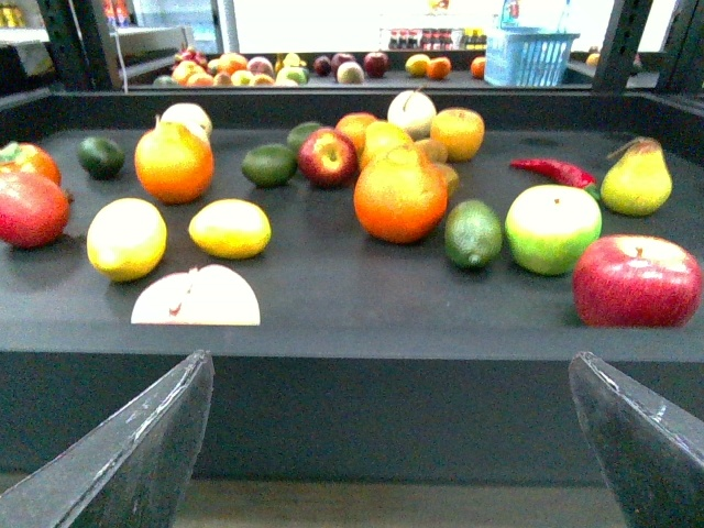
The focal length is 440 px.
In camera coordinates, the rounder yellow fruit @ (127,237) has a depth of 39 cm.
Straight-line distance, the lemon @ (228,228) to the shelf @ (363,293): 15 cm.
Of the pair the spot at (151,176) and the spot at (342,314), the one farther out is the spot at (151,176).
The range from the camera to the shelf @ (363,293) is 40 cm.
